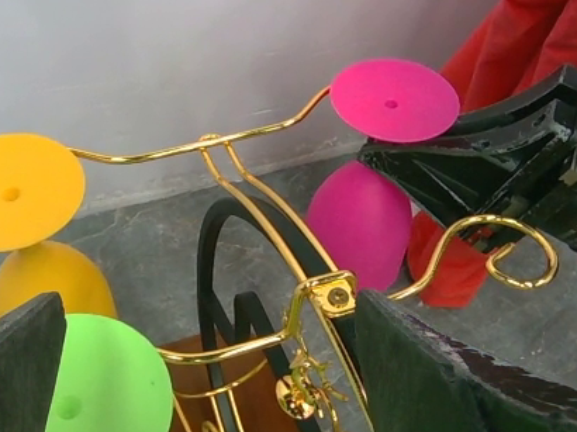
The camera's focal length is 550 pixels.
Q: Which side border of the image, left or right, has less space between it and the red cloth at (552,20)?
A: right
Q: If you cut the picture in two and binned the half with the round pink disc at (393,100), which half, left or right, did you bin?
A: right
